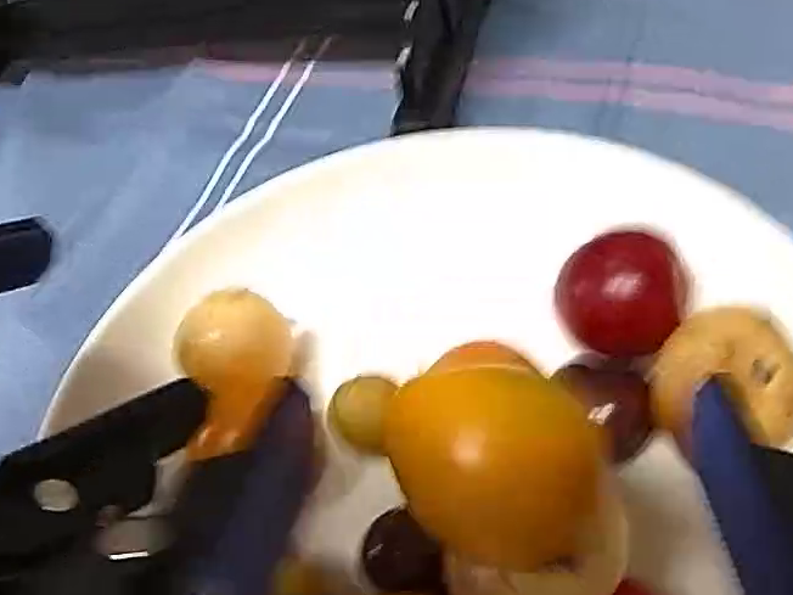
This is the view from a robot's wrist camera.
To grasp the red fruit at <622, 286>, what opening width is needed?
Roughly 0.038 m.
